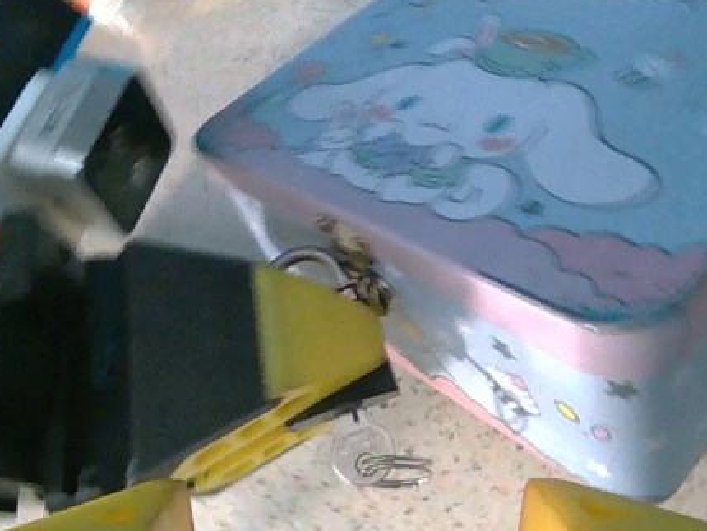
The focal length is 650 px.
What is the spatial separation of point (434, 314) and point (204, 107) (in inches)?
13.99

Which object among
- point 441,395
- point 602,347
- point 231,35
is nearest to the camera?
point 602,347

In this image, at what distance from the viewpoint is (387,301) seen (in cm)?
18.2

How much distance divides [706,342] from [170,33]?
0.54 m

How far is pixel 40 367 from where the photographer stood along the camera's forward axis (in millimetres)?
146

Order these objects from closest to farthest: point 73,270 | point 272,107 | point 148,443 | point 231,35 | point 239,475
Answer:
point 148,443 < point 73,270 < point 239,475 < point 272,107 < point 231,35

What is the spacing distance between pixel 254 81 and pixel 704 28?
1.080 ft

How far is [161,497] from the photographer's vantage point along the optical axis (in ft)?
0.27

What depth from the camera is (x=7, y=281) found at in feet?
0.47

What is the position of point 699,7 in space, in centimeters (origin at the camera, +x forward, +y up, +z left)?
(17.2, 6.9, -9.2)

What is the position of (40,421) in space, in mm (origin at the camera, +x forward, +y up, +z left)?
(146, -36, 72)

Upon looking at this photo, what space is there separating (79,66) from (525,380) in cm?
15.4

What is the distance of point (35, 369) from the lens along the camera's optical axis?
145mm

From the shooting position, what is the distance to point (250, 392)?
0.14 m

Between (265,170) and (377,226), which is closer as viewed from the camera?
(377,226)

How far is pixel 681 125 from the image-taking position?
0.14 metres

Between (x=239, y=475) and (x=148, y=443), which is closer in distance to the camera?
(x=148, y=443)

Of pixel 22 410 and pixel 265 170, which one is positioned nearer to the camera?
pixel 22 410

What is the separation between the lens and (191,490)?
17.1 centimetres

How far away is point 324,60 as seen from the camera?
0.765 ft

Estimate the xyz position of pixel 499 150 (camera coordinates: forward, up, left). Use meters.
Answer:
(0.160, 0.028, -0.036)

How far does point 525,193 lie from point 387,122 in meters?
0.06
